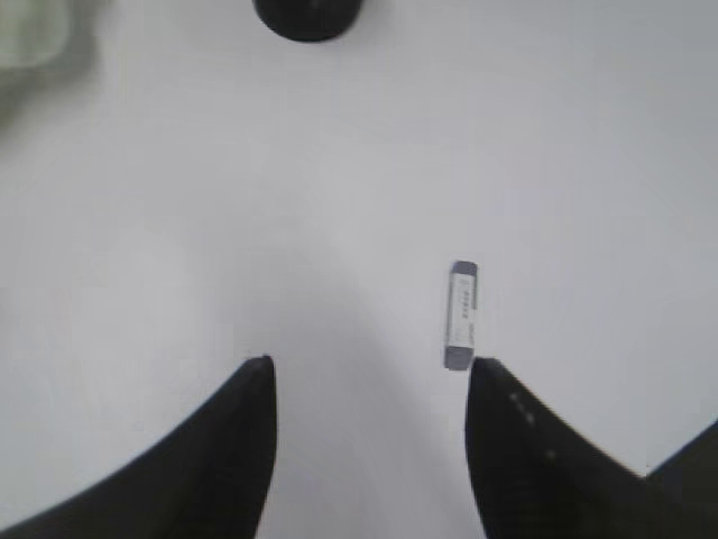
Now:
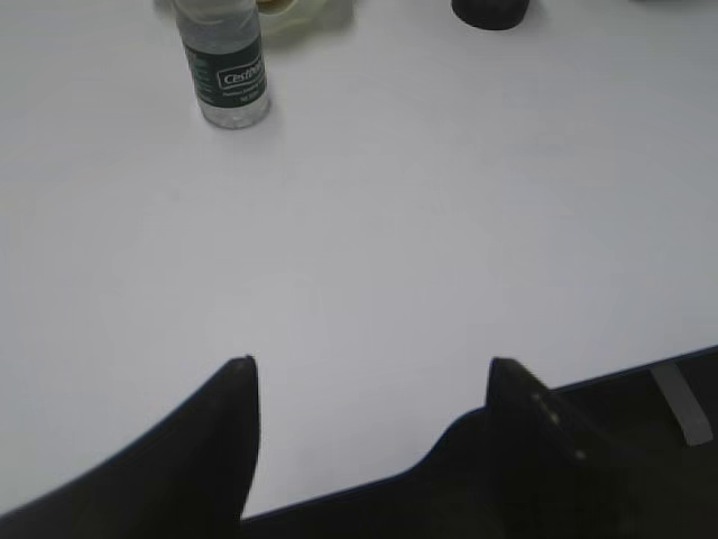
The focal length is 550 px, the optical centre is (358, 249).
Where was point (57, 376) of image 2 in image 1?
out of view
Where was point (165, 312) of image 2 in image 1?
out of view
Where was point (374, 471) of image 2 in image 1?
out of view
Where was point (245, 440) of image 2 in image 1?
on the gripper
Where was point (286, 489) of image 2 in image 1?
out of view
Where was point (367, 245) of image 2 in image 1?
hidden
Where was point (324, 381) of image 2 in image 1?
out of view
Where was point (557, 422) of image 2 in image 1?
on the gripper
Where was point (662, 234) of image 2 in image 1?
[572, 359]
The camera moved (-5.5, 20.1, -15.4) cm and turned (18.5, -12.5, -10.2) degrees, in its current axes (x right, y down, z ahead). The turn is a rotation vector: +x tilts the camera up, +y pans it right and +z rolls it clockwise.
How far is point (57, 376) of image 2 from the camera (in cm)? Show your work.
Match in image 1: out of view, so can't triangulate
Depth by eye ~ 32.3 cm
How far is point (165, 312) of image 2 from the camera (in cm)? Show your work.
Match in image 1: out of view, so can't triangulate
Depth by eye ~ 35.0 cm
